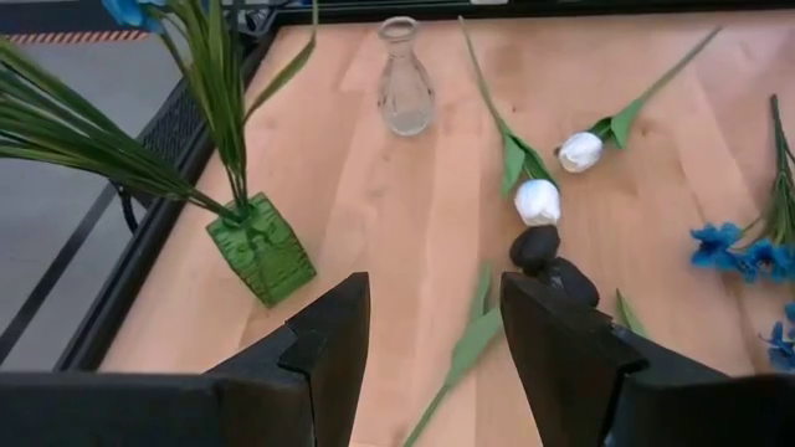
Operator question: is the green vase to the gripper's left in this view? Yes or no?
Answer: yes
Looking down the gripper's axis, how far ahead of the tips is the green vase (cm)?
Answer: about 17.5 centimetres
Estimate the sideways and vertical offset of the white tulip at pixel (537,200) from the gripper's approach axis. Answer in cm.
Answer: 10.3 centimetres to the right, then 3.8 centimetres down
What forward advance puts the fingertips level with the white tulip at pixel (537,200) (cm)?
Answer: about 22.9 centimetres
